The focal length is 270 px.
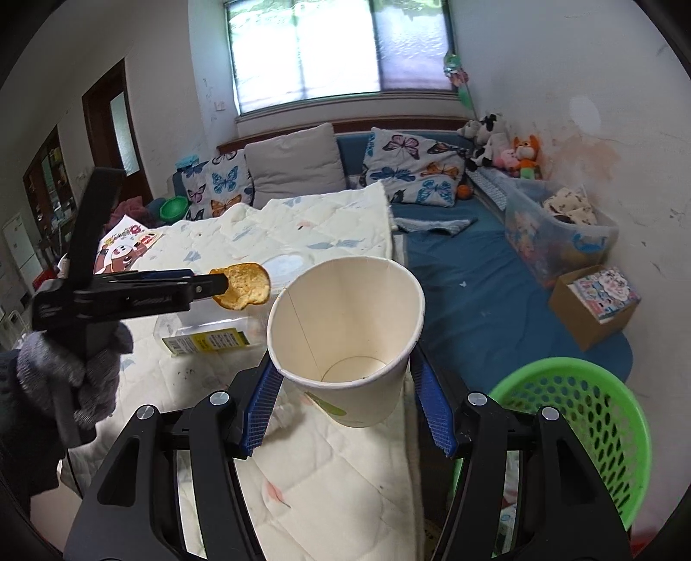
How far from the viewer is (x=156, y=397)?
0.219 metres

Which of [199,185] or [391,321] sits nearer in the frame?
[391,321]

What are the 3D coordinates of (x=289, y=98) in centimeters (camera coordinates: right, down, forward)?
(-54.2, -167.1, 201.8)

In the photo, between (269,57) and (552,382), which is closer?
(552,382)

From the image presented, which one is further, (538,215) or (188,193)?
(188,193)

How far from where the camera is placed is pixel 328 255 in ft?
1.348

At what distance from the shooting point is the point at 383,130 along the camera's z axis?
1415 millimetres

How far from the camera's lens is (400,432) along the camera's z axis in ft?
0.606

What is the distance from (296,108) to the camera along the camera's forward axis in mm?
1990

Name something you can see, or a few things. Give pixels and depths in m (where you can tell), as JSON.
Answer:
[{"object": "blue floor mat", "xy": [475, 276], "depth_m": 0.798}, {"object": "cardboard box", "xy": [596, 302]}, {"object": "white paper cup", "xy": [346, 302], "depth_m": 0.146}, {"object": "green basket", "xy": [575, 414]}, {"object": "clear toy bin", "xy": [562, 233]}]

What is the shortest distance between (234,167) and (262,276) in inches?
64.26

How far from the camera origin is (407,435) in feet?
0.610

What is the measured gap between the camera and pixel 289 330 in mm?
123

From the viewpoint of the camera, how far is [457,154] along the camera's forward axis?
135.3 cm

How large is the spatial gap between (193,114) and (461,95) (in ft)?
6.608

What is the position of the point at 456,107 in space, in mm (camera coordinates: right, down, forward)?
(935, -1472, 1807)

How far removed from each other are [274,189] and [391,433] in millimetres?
1605

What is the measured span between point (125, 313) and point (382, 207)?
45.6 cm
